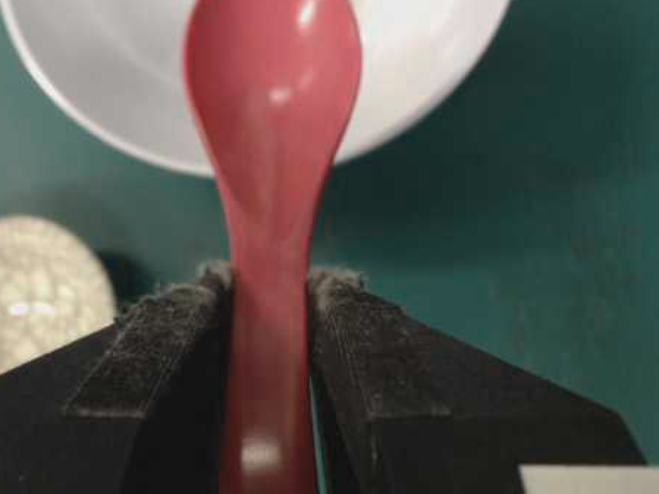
- Which is more close to camera, point (284, 377) or point (543, 249)?
= point (284, 377)
- Give the depth of point (589, 129) relative to the camera. In centimetres, please. Leave out the unit.
= 32.8
- Point (589, 129) from point (284, 377), distance in centimetres? Leave out the unit.
= 20.6
- Looking at this photo, what's the depth of point (119, 161) in centimetres? Leave out the unit.
= 33.0
- dist point (119, 161) to point (532, 189) in centimetres? Leave out the unit.
= 14.2
